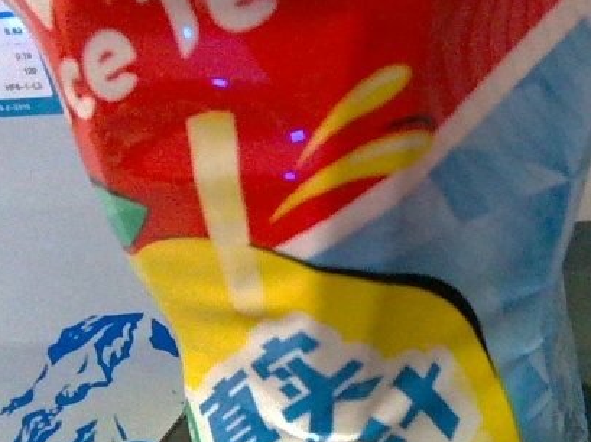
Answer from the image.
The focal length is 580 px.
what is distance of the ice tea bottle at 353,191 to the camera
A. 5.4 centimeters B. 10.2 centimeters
A. 5.4 centimeters
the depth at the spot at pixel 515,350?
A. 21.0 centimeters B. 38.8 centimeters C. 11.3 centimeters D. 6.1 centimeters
D. 6.1 centimeters
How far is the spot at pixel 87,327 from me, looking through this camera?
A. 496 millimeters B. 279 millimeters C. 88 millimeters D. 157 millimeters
B. 279 millimeters
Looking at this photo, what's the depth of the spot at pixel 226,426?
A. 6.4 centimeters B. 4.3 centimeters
A. 6.4 centimeters
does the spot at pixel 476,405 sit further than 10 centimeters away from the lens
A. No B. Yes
A. No
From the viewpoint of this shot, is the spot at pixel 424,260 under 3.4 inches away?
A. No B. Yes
B. Yes
